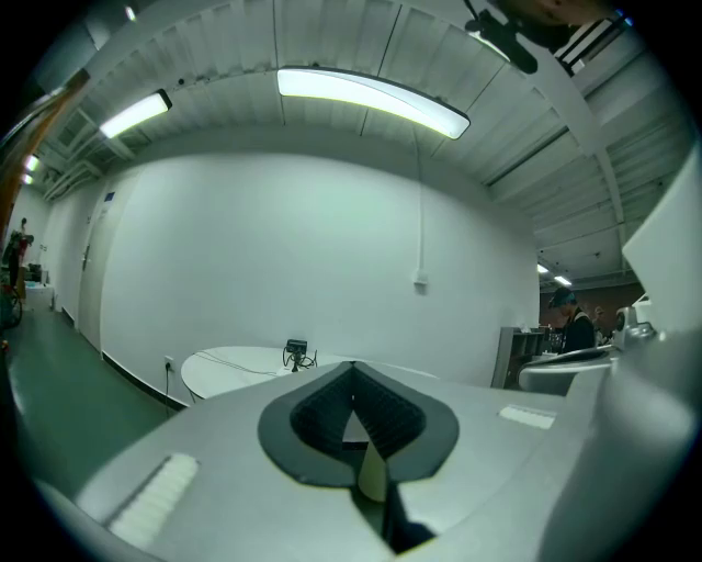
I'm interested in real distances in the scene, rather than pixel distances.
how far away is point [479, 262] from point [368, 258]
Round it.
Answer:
About 102 cm.
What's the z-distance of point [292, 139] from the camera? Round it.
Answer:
About 111 cm.
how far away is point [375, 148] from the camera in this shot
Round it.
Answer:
About 121 cm.
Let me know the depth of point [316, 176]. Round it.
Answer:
About 109 cm.
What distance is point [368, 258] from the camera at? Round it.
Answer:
About 107 cm.
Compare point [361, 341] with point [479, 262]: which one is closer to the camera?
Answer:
Point [361, 341].
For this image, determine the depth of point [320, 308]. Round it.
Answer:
About 99 cm.
